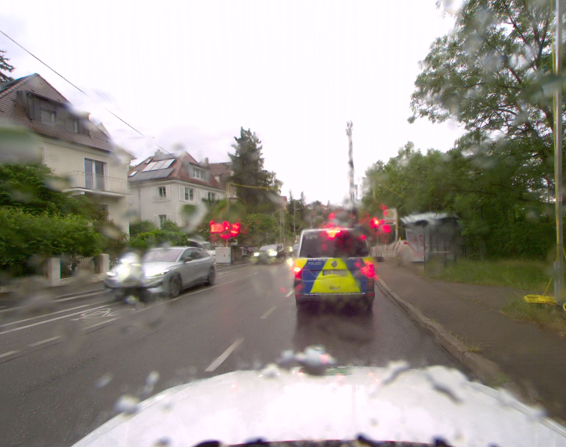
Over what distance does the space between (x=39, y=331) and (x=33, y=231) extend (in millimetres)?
7219

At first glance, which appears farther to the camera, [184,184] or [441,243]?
[184,184]

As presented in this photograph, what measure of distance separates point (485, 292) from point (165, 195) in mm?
33862

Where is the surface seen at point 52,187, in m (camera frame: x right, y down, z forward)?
(-10.48, -1.58, 16.41)

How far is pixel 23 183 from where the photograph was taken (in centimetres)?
1573

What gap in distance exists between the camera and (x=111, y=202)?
2508 cm

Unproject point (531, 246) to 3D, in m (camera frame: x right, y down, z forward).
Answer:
(11.44, 1.04, 13.47)

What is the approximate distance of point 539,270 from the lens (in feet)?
36.0

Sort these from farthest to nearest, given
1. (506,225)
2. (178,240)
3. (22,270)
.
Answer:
(178,240) > (506,225) > (22,270)

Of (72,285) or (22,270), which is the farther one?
(72,285)

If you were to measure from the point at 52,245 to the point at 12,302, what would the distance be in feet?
13.3

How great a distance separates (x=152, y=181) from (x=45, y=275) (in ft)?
84.0

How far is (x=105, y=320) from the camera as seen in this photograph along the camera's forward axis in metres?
7.03

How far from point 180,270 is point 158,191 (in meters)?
29.3

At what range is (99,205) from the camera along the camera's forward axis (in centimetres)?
2306

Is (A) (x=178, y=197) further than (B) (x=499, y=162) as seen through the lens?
Yes

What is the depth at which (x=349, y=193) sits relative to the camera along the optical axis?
5755 centimetres

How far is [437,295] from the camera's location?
812 centimetres

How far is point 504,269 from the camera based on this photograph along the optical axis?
10762mm

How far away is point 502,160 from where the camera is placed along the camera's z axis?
1068 cm

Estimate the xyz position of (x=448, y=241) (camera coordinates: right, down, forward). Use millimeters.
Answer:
(9690, 1054, 17733)

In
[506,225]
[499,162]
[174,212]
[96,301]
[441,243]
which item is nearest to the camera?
[96,301]

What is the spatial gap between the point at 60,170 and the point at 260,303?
64.6 feet
